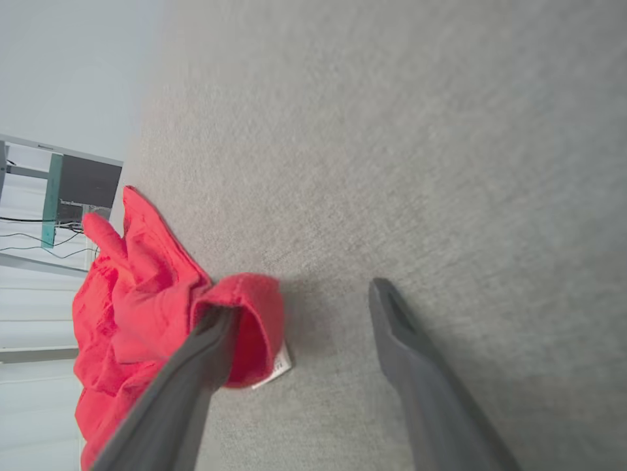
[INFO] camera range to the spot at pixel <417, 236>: 8.2 centimetres.
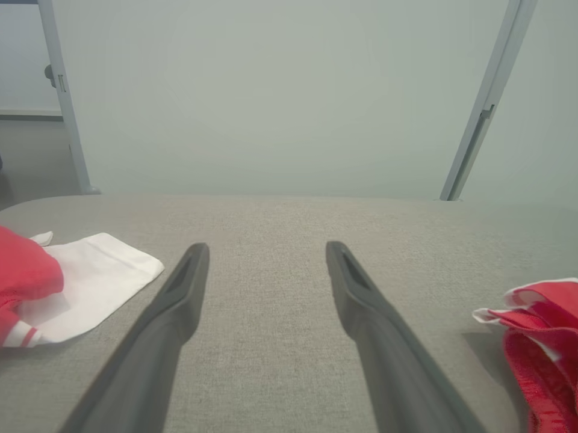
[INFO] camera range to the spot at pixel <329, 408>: 18.5 centimetres.
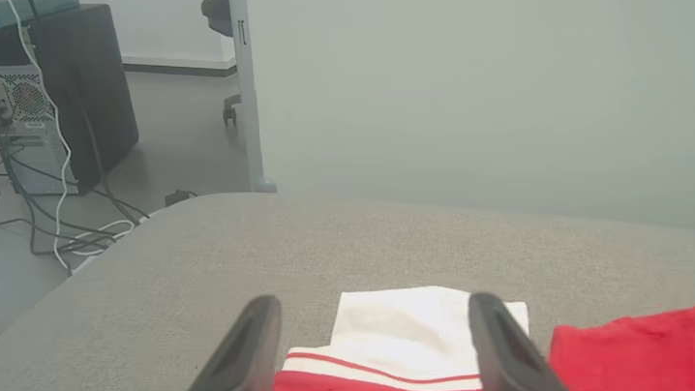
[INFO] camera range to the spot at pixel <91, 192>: 153.0 centimetres.
